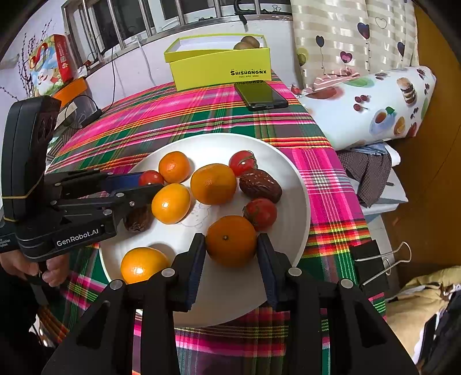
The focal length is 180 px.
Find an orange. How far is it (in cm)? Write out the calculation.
Position in the image: (231, 237)
Edge pixels: (205, 241), (256, 241)
Size in the image = 256 - 205 = 51 px
Physical size ≈ 3.4 cm
Distance = focal length * physical size / size in the image = 180 * 3.4 / 51 = 12.0 cm
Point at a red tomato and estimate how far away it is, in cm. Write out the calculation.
Position in the image: (260, 211)
Edge pixels: (250, 201), (272, 224)
Size in the image = sqrt((272 - 250)^2 + (224 - 201)^2) = 32 px
Physical size ≈ 2.4 cm
Distance = focal length * physical size / size in the image = 180 * 2.4 / 32 = 13.5 cm
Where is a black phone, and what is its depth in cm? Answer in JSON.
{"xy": [258, 95], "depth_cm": 30.2}
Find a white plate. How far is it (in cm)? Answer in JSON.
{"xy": [228, 293], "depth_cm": 11.2}
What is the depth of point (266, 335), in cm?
9.1
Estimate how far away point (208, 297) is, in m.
0.11
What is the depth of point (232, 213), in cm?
15.5
